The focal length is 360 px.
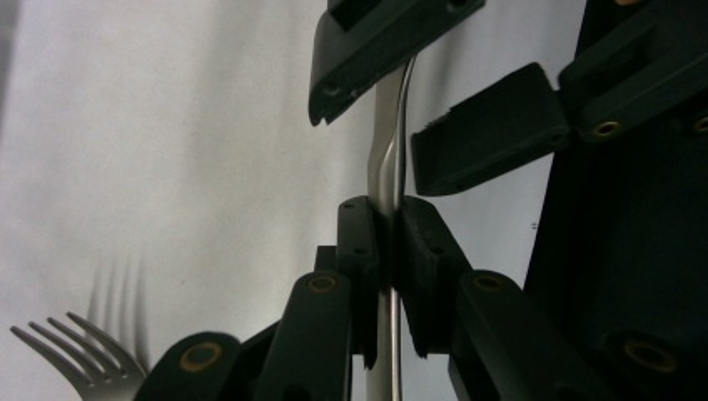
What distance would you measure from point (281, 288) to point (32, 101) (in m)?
0.11

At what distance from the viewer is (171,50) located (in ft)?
0.44

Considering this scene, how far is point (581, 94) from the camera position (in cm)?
9.1

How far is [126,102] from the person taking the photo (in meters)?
0.13

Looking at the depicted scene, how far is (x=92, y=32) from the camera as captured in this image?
0.425ft

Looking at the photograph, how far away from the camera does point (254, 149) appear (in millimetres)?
141

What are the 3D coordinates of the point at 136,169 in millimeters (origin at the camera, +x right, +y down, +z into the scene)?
(-81, -11, 134)

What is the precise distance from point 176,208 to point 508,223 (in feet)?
0.45

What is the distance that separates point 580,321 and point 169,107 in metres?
0.24

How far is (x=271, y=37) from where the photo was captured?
0.457 feet

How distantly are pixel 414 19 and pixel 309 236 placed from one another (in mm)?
95

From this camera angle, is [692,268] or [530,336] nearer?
[530,336]

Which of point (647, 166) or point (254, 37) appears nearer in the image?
point (254, 37)

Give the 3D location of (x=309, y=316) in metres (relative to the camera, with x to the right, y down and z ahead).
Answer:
(-0.006, 0.018, 0.054)

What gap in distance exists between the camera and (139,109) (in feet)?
0.44

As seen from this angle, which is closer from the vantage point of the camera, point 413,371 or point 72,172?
point 72,172

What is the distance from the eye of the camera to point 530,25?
6.13 inches

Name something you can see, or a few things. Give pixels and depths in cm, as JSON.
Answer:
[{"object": "tines", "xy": [79, 355], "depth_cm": 13.5}, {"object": "metal fork", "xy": [109, 383], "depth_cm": 13.7}]
